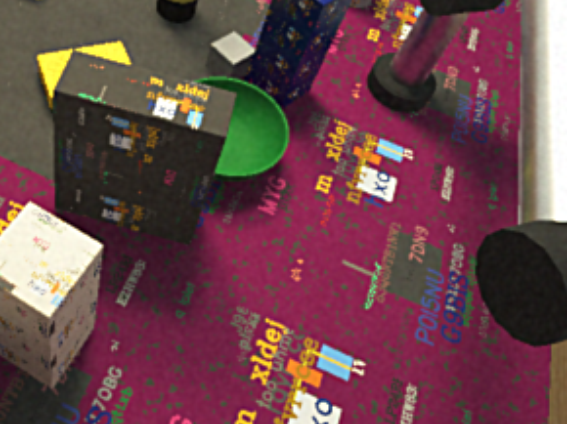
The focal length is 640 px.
How far away from the viewer does the spot at (384, 141) sit? Answer in a sentence.
The depth is 0.893 m.
From where this photo was taken, how far away is the box @ (300, 28)? Tell me briefly.
Looks like 0.757 m.
Could you figure out which of the spot at (61, 208) and the spot at (300, 67) is farther away? Tell me briefly.
The spot at (300, 67).
Relative to the camera, is the spot at (421, 73) nearer than the spot at (388, 30)? Reply YES or NO.
YES.
Which one is closer to the lens, the spot at (92, 294) or the spot at (401, 65), in this image? Answer in a sentence.
The spot at (92, 294) is in front.
